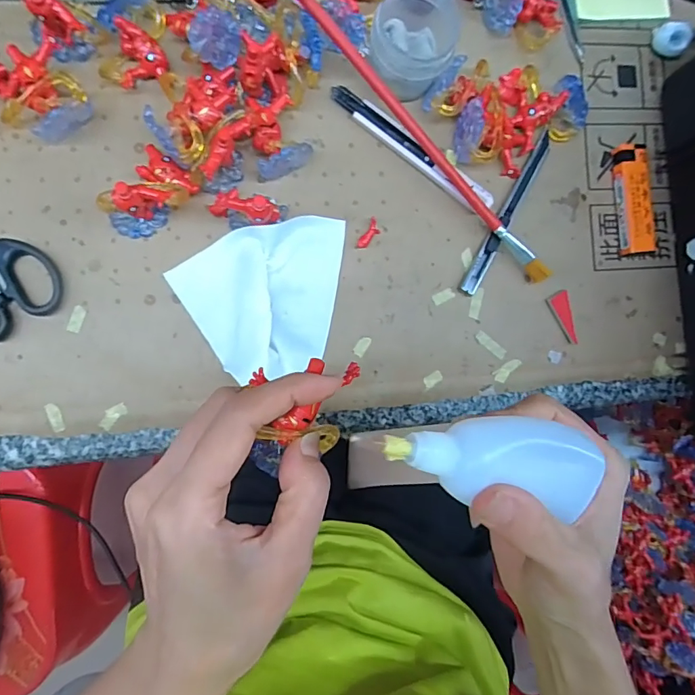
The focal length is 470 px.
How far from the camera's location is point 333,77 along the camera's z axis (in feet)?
1.062

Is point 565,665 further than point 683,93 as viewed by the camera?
No

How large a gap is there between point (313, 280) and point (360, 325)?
0.044 meters

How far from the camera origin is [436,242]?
0.333 m

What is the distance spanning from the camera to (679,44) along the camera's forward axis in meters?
0.350

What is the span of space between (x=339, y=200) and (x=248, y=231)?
0.067 m

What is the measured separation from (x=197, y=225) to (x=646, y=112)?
0.350m

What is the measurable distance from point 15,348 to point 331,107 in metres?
0.260

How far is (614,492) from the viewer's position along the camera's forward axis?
0.675 ft

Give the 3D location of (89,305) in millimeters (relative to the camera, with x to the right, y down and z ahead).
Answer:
(-166, -27, 302)

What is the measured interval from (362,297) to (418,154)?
0.107 meters

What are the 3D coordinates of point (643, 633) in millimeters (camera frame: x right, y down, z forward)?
(363, 351, 574)

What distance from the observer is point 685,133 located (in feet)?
1.075

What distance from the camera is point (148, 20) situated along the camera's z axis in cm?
30.4

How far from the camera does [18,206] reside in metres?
0.296

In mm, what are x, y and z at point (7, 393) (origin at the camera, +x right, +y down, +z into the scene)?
(-216, 29, 296)

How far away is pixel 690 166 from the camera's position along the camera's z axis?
33.3 cm

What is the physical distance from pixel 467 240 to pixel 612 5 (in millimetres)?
213

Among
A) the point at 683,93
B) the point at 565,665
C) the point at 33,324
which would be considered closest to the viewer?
the point at 565,665

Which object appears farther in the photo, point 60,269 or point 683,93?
point 683,93

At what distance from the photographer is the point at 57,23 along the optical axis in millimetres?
273

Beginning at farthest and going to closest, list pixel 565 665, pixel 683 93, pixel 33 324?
pixel 683 93 > pixel 33 324 > pixel 565 665
